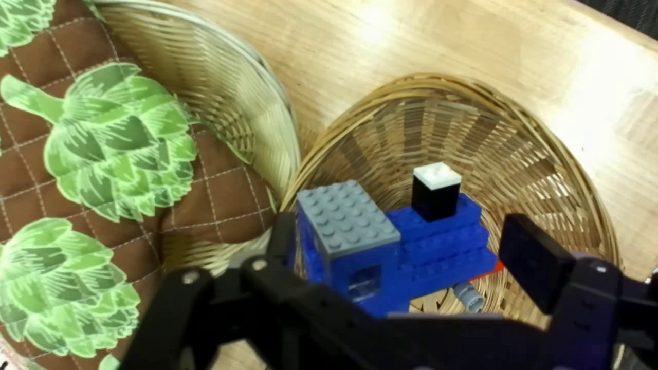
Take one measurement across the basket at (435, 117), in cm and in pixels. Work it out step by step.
True size ≈ 12.4 cm
Opposite edges: (324, 133), (593, 187)
Size in the image = √((593 − 324)² + (187 − 133)²) = 274 px
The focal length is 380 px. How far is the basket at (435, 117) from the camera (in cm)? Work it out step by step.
Depth = focal length × true size / size in the image = 380 × 12.4 / 274 = 17.2 cm
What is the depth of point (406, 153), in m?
0.22
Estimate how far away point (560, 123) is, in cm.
22.1
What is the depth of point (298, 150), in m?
0.20
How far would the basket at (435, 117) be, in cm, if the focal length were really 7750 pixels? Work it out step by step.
Depth = focal length × true size / size in the image = 7750 × 12.4 / 274 = 350.7 cm
